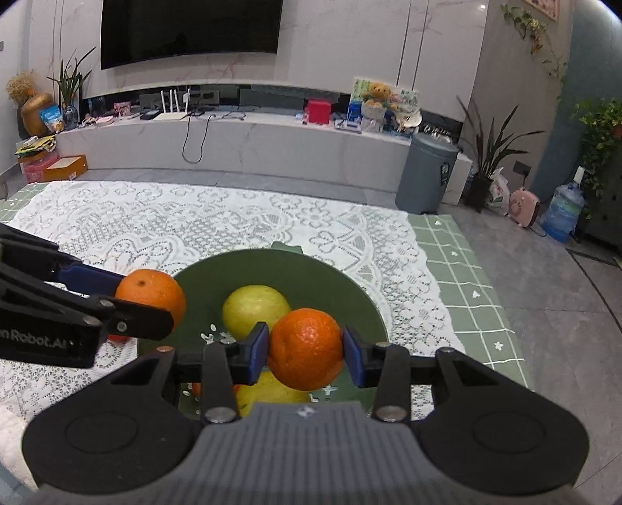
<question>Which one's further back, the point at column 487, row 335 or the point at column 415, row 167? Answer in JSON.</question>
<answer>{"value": "point at column 415, row 167"}</answer>
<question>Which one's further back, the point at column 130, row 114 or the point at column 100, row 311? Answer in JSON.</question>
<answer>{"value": "point at column 130, row 114"}</answer>
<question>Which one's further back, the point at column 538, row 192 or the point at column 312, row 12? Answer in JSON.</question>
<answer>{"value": "point at column 538, row 192"}</answer>
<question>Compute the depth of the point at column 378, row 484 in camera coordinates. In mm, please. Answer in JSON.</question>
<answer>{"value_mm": 35}</answer>
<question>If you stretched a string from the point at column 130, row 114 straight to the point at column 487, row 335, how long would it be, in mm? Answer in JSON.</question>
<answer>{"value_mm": 2197}</answer>
